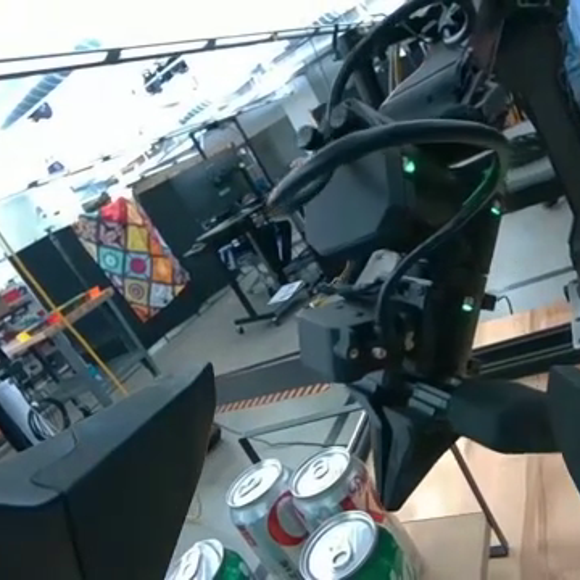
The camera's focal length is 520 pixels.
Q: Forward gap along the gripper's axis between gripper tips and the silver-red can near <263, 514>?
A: 23.5 centimetres
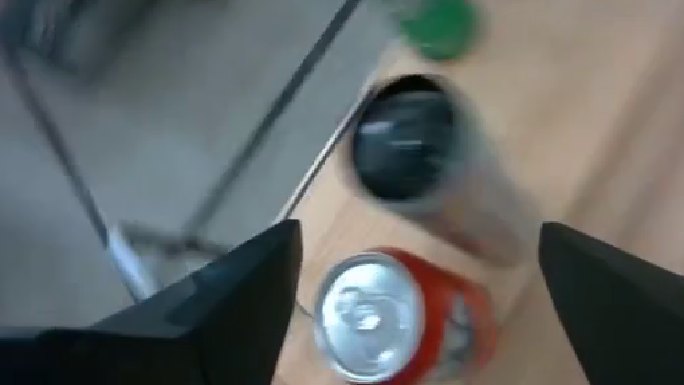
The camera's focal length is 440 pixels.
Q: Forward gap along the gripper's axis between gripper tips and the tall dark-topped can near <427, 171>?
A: 5.5 centimetres
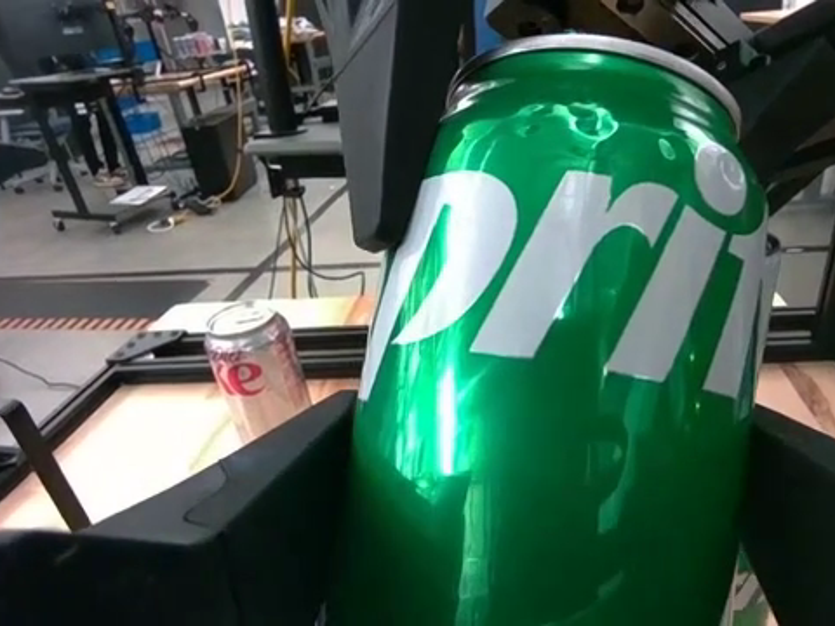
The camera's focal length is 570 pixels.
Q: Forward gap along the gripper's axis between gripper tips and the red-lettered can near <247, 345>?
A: 29.7 centimetres
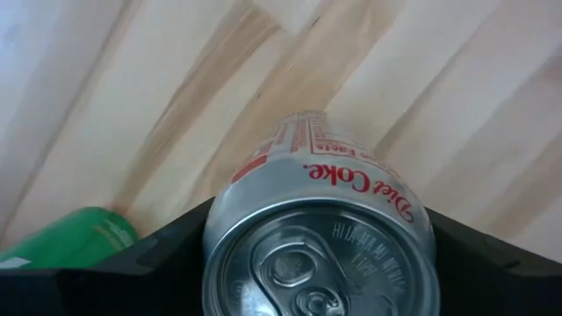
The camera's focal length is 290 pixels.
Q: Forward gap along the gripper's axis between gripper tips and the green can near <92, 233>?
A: 6.3 centimetres
